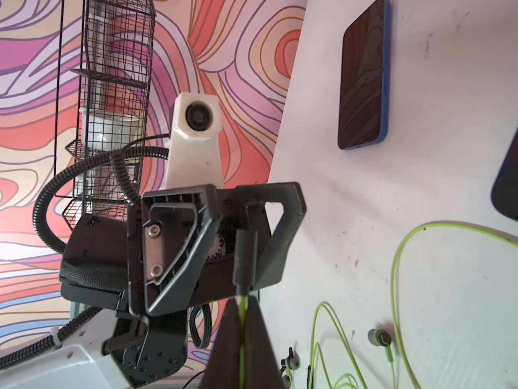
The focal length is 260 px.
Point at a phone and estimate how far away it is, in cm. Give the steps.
Location: (365, 47)
Edge pixels: (362, 145), (366, 9)
Span in the image = √((366 − 362)² + (145 − 9)²) = 136 px
Actual span ≈ 15.1 cm
Distance from the camera = focal length × actual span ÷ span in the image = 260 × 15.1 ÷ 136 = 28.9 cm
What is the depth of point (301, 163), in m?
0.424
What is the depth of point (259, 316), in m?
0.080
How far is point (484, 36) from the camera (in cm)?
18.3
